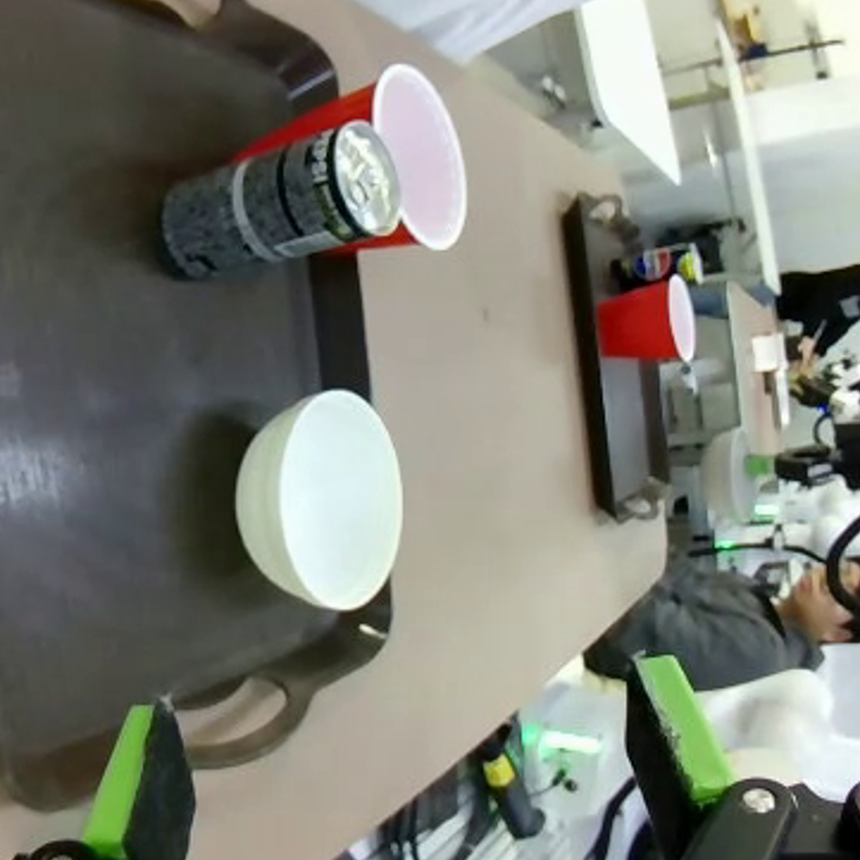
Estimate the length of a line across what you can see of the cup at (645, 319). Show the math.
Actual size ≈ 8.6 cm
Edge pixels: (645, 287), (645, 358)
Size in the image = 358 − 287 = 71 px
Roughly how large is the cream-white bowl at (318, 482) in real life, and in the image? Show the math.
Actual size ≈ 10.2 cm
Edge pixels: (319, 394), (319, 603)
Size in the image = 603 − 394 = 209 px
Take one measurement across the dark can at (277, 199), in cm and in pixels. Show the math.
Actual size ≈ 4.9 cm
Edge pixels: (265, 153), (293, 257)
Size in the image = √((293 − 265)² + (257 − 153)²) = 108 px
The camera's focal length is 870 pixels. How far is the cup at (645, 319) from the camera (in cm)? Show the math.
Distance = focal length × actual size ÷ size in the image = 870 × 8.6 ÷ 71 = 105.4 cm
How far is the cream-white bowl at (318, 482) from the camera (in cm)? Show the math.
Distance = focal length × actual size ÷ size in the image = 870 × 10.2 ÷ 209 = 42.5 cm
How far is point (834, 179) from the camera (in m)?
4.14
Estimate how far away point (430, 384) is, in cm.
65.0
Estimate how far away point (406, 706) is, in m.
0.57
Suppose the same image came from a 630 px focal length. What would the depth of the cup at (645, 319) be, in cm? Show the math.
Distance = focal length × actual size ÷ size in the image = 630 × 8.6 ÷ 71 = 76.3 cm
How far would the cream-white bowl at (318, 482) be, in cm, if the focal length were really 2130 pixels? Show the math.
Distance = focal length × actual size ÷ size in the image = 2130 × 10.2 ÷ 209 = 104.0 cm
